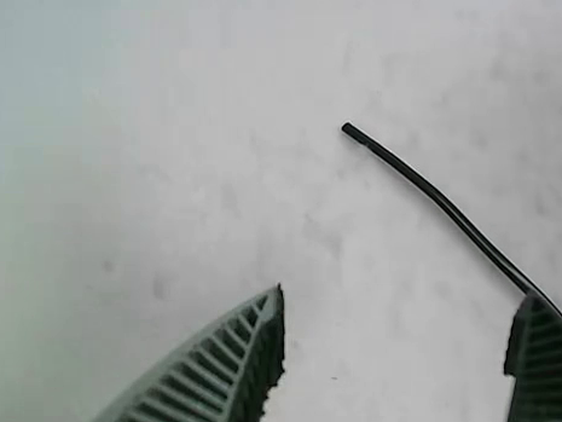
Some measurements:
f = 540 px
Do you think the surface at column 163, row 71 or the surface at column 488, row 311 is closer to the camera? -> surface at column 488, row 311
Do you think the surface at column 57, row 38 or the surface at column 532, row 28 is closer to the camera? -> surface at column 532, row 28
Estimate the distance from the camera to the surface at column 113, row 334. I need it in centimetres. -> 25.3
how far away is the surface at column 456, row 154 from the camera in this shot
I need it in centimetres. -> 23.1
Give the depth of the surface at column 388, row 24 relative to the camera. I need it in centimetres. -> 25.7
Please determine how far apart the surface at column 57, row 38 and the surface at column 163, row 71 are. I need it in centimetres. -> 7.3
